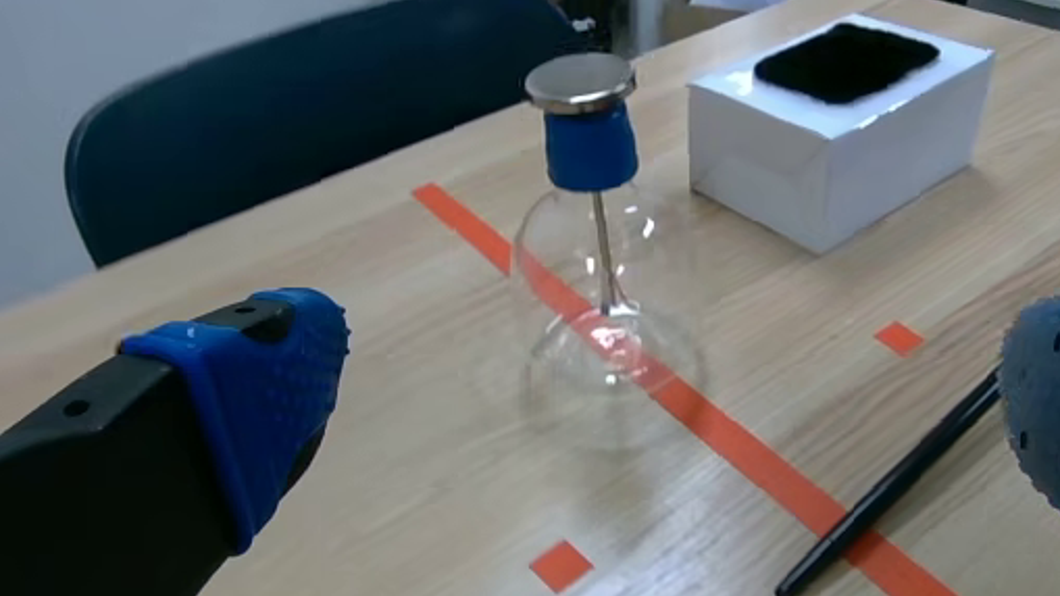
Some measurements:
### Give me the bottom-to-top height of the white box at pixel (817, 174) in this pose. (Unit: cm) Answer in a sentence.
It's 7.9 cm tall.

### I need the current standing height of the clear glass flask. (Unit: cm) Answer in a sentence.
It's 15.5 cm tall.

